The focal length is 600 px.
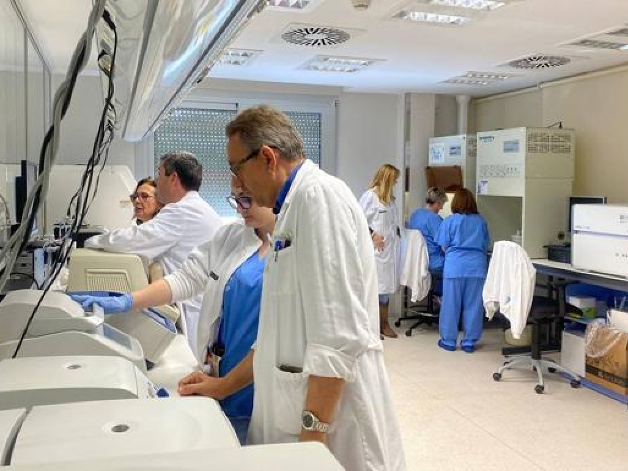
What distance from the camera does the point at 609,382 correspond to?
413cm

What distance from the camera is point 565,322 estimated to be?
16.1 feet

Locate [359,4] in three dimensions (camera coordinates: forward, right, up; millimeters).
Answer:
(2919, 218, 1118)

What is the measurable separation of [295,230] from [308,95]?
16.3 feet

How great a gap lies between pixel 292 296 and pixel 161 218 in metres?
1.38

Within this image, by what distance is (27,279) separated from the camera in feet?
6.14

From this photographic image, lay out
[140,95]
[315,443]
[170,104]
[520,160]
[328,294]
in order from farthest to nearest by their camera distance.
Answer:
1. [520,160]
2. [170,104]
3. [140,95]
4. [328,294]
5. [315,443]

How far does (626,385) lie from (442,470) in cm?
173

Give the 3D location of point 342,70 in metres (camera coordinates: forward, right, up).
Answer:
(5.03, 0.23, 1.38)

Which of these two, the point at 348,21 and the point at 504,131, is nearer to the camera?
the point at 348,21

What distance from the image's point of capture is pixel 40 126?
12.1ft

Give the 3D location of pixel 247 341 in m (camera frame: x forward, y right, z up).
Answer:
(1.61, -0.18, -0.28)

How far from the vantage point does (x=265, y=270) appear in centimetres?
142

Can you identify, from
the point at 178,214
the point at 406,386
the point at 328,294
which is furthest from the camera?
the point at 406,386

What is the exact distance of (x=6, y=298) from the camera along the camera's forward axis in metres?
1.37

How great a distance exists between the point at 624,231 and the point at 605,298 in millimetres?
1041

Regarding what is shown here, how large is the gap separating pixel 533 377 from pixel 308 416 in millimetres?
3634

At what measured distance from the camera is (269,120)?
1.37 m

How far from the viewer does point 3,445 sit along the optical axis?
2.43ft

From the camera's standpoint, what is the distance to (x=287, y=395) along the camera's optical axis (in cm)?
131

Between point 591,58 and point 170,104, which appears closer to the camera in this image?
point 170,104

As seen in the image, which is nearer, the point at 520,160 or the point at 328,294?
the point at 328,294

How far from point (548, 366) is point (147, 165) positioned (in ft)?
12.6
